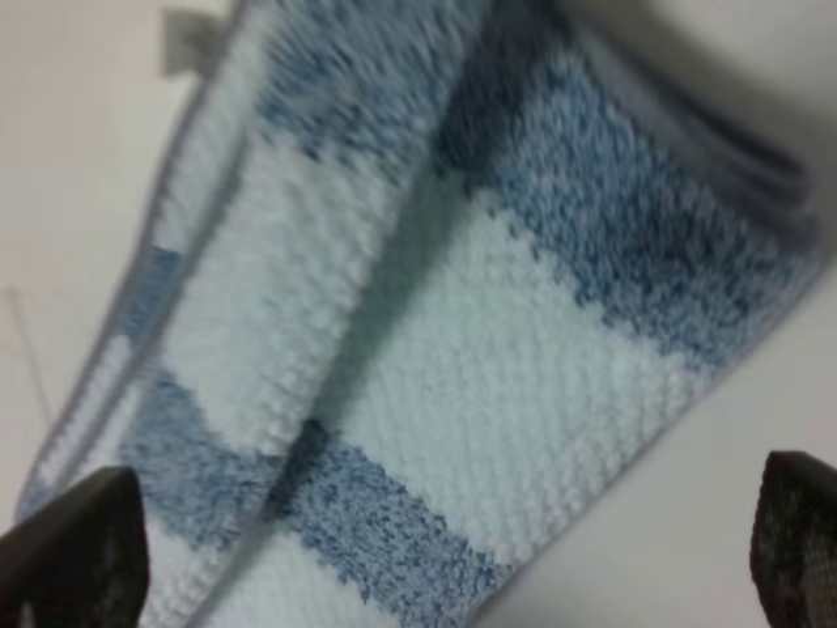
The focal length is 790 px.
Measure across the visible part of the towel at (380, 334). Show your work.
Physical size ≈ 17.3 cm
Edges: (158, 185), (606, 485)
Apparent size = √((606 - 158)² + (485 - 185)²) = 539 px
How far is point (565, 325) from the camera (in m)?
0.207
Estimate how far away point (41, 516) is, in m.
0.102
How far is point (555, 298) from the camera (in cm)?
20.5
